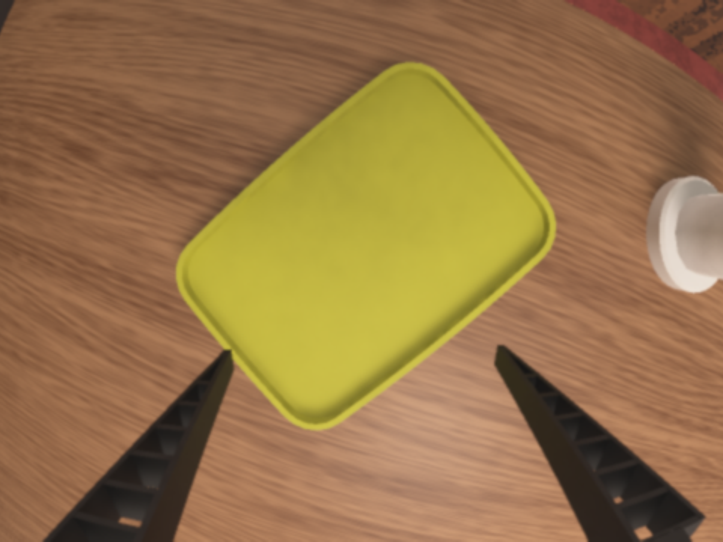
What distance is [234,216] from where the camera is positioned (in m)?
0.262

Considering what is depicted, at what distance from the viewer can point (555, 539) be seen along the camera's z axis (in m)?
0.282

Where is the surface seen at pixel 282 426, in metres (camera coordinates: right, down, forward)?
(-0.058, 0.115, 0.278)

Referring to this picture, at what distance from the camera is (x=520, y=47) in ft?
0.809

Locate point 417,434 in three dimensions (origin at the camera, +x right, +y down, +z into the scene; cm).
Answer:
(4.2, 11.9, 27.5)

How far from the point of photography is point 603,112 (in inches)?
9.78

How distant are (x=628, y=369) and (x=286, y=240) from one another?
0.280 metres

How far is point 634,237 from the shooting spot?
25.6 cm

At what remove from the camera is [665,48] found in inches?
41.33

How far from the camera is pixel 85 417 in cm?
28.6

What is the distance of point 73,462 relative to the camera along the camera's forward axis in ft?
0.961

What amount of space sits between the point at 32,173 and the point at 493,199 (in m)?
0.383

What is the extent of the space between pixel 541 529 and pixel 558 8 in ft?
1.418

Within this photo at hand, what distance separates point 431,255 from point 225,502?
0.261 metres
